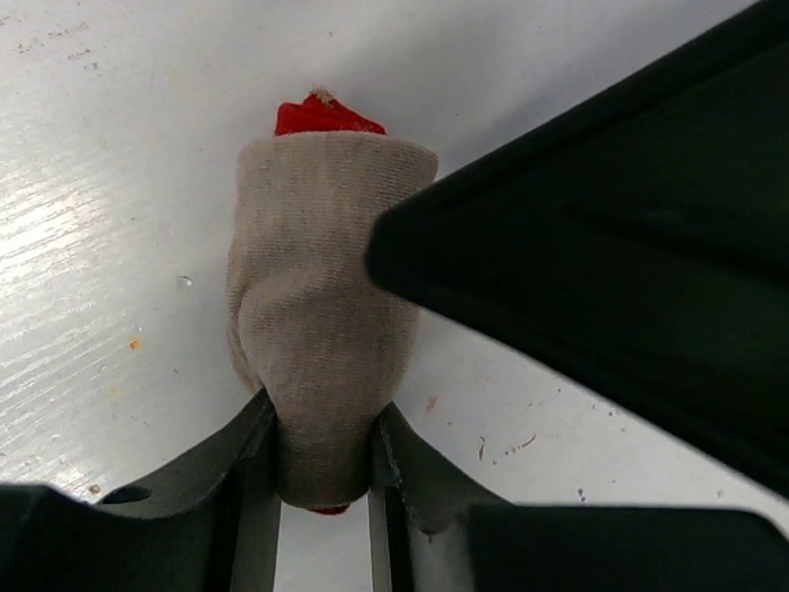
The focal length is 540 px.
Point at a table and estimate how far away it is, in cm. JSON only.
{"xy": [51, 207], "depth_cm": 13.4}
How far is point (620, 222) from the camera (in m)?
0.075
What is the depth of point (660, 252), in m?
0.073
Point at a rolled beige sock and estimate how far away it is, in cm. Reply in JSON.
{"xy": [313, 276], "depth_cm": 11.1}
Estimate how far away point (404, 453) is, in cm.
9.7
